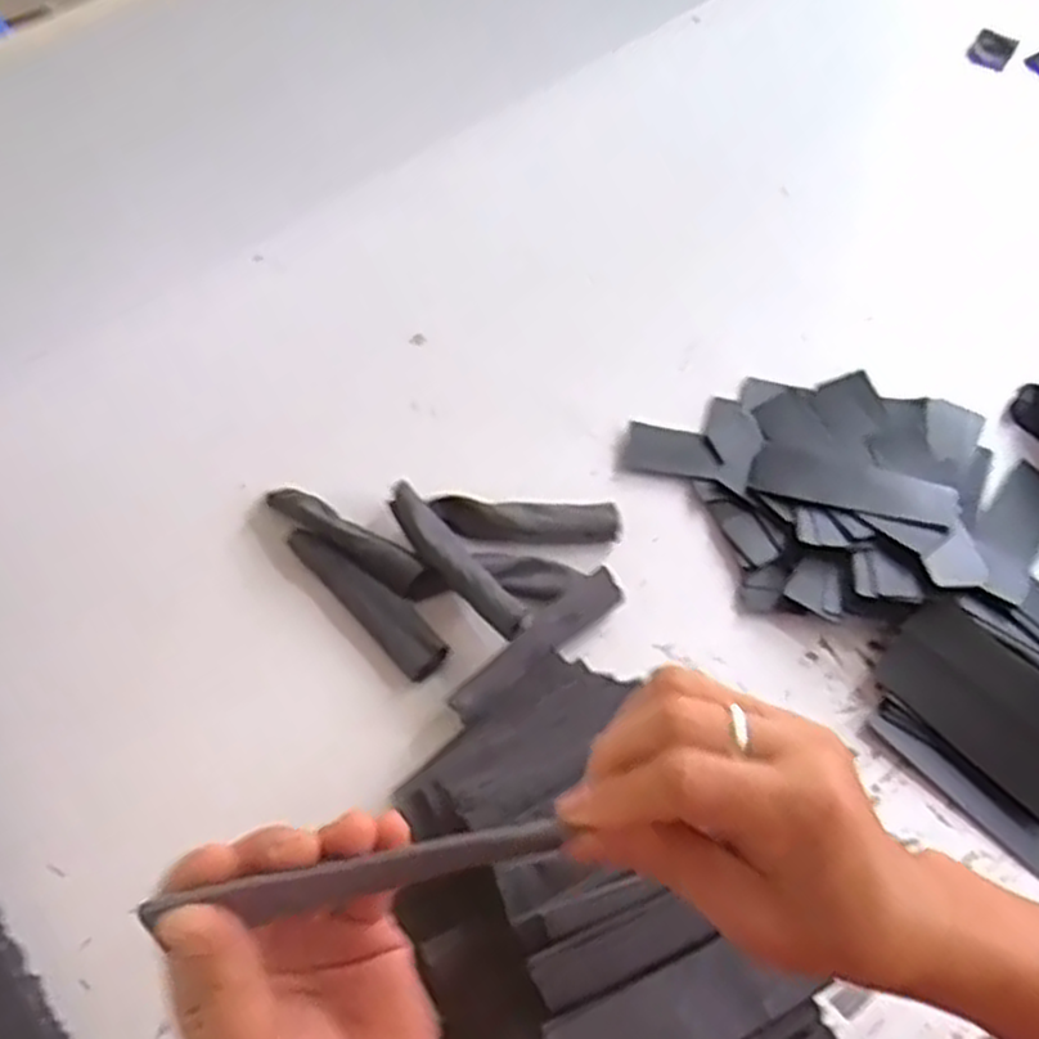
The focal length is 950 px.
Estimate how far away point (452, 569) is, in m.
0.68
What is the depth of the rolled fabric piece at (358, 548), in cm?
71.0
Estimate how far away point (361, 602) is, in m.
0.69
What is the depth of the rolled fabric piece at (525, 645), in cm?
67.7
